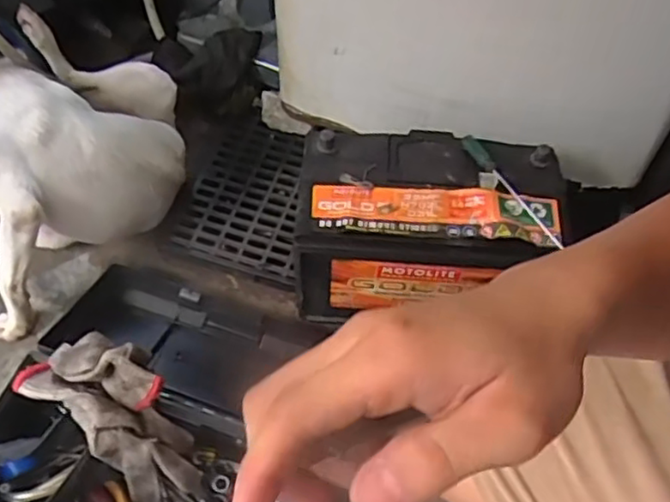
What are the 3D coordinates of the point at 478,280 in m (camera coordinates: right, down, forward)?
(0.162, 0.034, 0.733)

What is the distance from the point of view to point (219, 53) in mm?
1044

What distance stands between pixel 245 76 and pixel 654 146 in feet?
2.030

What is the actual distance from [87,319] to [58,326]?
0.124 ft

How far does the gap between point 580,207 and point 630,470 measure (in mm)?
497

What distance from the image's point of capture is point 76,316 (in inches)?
34.09

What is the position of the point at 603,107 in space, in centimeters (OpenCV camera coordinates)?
(32.9, -17.6, 80.1)

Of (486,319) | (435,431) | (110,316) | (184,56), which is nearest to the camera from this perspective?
(435,431)

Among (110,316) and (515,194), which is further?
(110,316)

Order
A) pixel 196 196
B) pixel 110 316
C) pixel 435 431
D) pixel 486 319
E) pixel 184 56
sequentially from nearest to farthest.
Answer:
pixel 435 431 < pixel 486 319 < pixel 110 316 < pixel 196 196 < pixel 184 56

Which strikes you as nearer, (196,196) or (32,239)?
(32,239)

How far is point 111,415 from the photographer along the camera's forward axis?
0.663m

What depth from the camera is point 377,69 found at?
0.808 meters

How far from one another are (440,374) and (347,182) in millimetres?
510

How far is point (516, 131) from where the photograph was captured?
2.819ft

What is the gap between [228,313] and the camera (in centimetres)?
87.0

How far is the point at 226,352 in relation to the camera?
84.9 centimetres

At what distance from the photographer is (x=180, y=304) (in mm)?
874

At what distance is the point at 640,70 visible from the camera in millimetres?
757

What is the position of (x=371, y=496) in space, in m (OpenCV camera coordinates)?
(0.012, 0.084, 0.221)

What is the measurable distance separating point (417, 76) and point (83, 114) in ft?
1.328

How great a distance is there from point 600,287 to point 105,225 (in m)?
0.684

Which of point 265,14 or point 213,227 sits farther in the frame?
point 265,14
